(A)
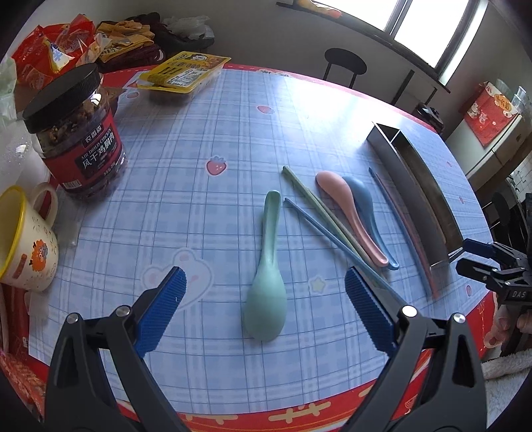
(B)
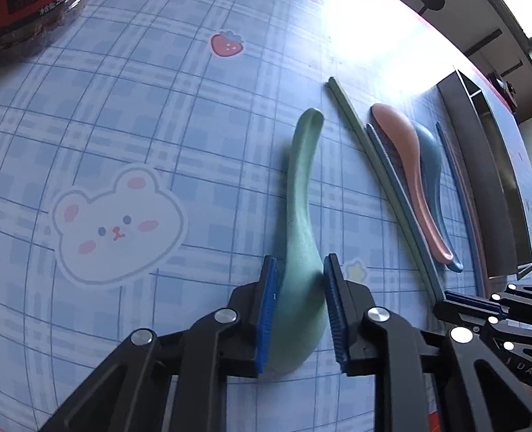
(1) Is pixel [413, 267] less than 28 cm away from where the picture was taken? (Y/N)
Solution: Y
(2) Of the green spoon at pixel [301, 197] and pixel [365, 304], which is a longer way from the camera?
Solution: green spoon at pixel [301, 197]
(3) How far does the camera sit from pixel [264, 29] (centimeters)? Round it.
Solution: 18
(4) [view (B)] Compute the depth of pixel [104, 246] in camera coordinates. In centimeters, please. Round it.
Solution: 11
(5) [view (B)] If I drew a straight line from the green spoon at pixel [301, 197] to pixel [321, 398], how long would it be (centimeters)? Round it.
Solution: 12
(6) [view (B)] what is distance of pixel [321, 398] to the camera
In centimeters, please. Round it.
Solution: 13
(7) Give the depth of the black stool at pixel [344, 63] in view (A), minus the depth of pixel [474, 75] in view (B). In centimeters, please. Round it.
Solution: 41
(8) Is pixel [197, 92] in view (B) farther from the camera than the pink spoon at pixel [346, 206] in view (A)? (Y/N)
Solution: N
